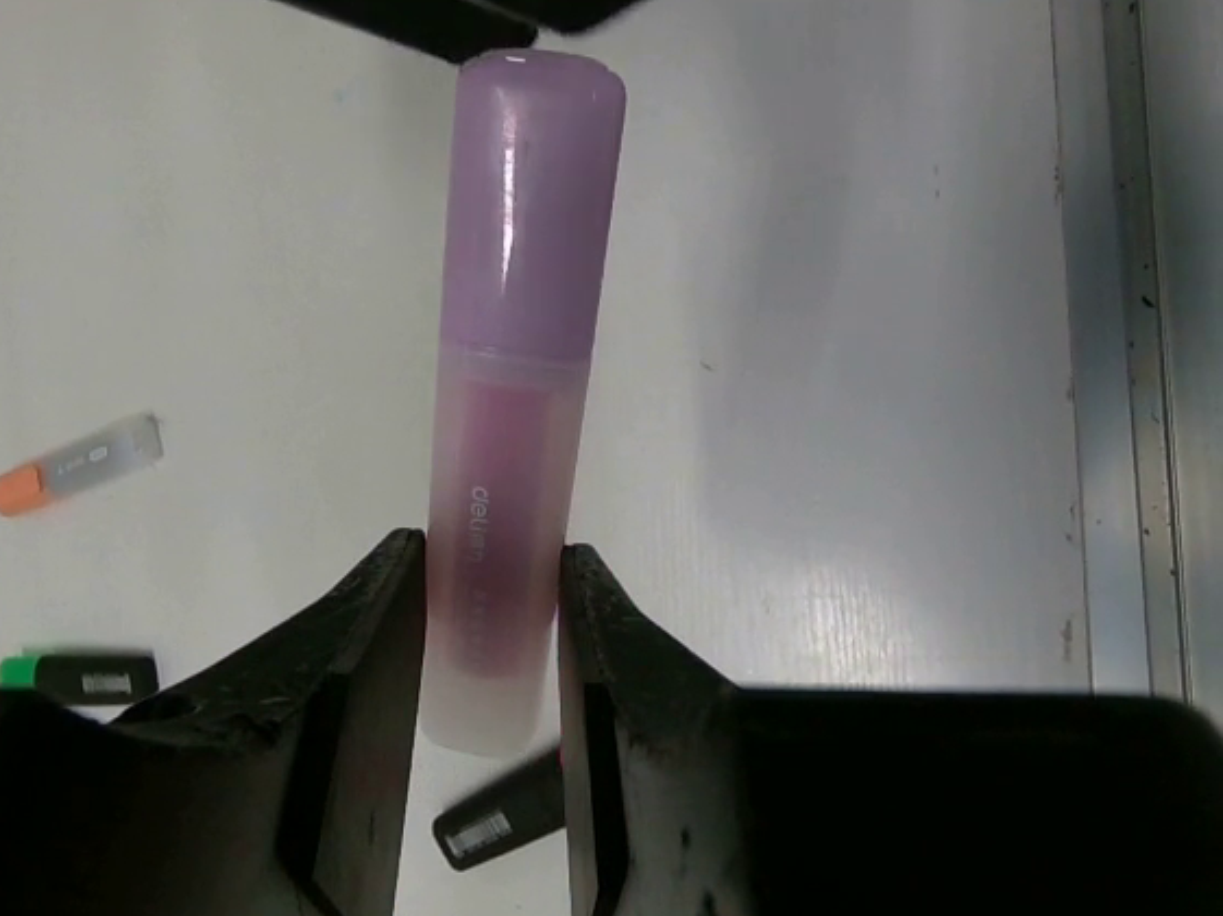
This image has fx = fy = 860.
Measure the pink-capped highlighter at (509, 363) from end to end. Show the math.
Actual size ≈ 11.2 cm
Opposite edges: (464, 749), (546, 54)
Size in the image = √((546 - 464)² + (749 - 54)²) = 700 px
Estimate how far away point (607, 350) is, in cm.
31.3
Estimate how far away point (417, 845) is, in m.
0.363
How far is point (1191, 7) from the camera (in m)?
0.235
